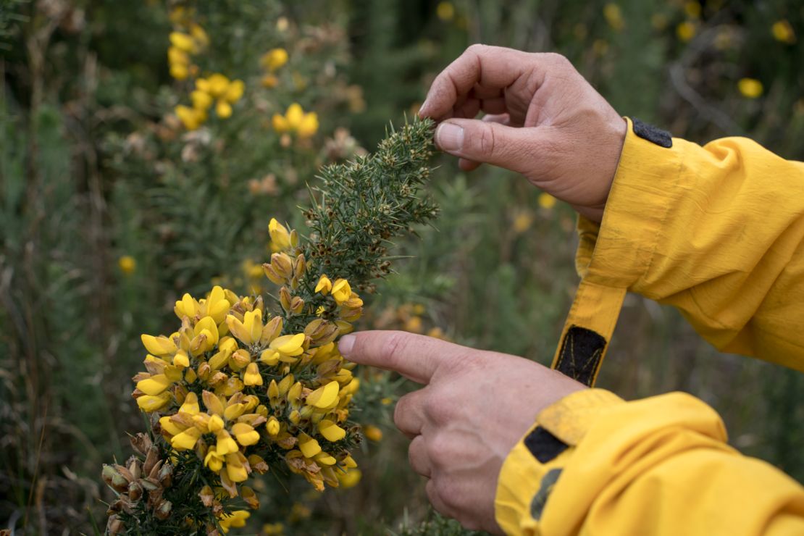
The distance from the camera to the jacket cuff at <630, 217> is 0.623 m.
